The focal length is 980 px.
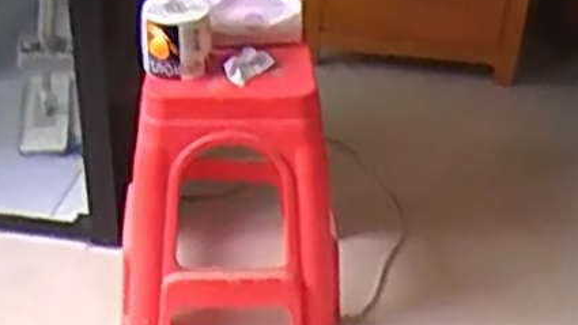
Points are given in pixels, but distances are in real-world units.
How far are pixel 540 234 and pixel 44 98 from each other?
41.96 inches

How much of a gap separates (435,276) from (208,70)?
2.054 ft

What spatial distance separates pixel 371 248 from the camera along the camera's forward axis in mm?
1865

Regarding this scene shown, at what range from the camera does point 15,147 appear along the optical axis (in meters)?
2.169

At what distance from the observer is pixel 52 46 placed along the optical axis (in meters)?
1.992

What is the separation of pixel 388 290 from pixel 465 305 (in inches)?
5.63

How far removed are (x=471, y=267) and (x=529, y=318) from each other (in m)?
0.169

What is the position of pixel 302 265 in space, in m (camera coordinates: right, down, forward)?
(0.021, 0.165, 1.562)

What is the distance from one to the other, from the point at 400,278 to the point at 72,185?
0.736 metres

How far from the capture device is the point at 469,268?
1.858 m

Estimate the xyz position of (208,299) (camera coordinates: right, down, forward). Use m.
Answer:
(-0.133, 0.227, 1.602)

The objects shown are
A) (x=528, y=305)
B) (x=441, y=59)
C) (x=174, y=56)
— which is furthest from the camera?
(x=441, y=59)

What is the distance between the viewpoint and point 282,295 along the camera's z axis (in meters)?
1.591

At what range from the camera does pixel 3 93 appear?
2.176 metres

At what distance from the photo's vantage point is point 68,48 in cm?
199.6

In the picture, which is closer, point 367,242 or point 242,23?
point 242,23

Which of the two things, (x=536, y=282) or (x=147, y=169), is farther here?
(x=536, y=282)

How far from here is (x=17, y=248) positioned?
179.4 centimetres

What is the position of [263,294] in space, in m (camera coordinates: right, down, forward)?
(-0.043, 0.216, 1.596)

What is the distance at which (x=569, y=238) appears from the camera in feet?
6.156

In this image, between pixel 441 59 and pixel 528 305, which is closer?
pixel 528 305

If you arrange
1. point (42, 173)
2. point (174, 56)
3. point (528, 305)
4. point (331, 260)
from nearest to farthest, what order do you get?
point (174, 56)
point (331, 260)
point (528, 305)
point (42, 173)

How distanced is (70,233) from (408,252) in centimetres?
64.8
